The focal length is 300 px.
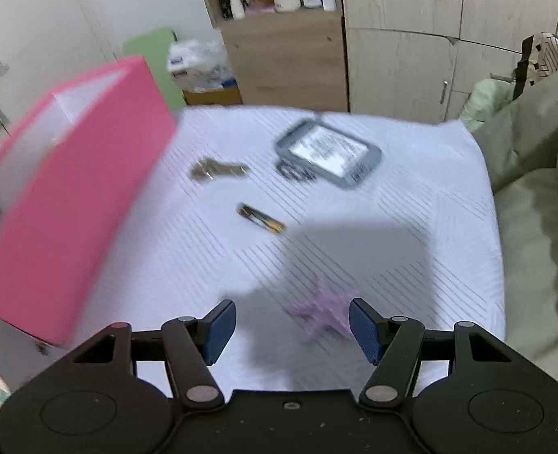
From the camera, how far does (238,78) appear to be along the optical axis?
1150 millimetres

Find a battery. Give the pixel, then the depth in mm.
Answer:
(260, 218), 242 mm

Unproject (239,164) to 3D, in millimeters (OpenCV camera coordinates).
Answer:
(-39, -60, 288)

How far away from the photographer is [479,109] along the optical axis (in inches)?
31.32

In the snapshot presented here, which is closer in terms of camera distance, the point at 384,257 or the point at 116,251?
the point at 384,257

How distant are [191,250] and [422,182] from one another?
0.670 ft

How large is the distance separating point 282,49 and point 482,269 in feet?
3.493

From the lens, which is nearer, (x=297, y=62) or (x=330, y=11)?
(x=330, y=11)

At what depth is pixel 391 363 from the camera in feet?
0.218

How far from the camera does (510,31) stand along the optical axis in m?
0.615

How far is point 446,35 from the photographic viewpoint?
0.737m

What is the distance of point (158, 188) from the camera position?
0.957 ft

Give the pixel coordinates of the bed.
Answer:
(418, 200)

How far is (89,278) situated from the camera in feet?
0.787

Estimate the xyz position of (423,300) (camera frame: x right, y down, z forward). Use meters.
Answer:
(0.099, 0.050, 0.188)

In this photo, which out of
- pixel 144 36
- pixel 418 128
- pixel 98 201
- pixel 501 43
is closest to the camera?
pixel 98 201

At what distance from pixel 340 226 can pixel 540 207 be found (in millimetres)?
206

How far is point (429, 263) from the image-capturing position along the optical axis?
0.662ft

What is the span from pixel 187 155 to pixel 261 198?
4.50 inches
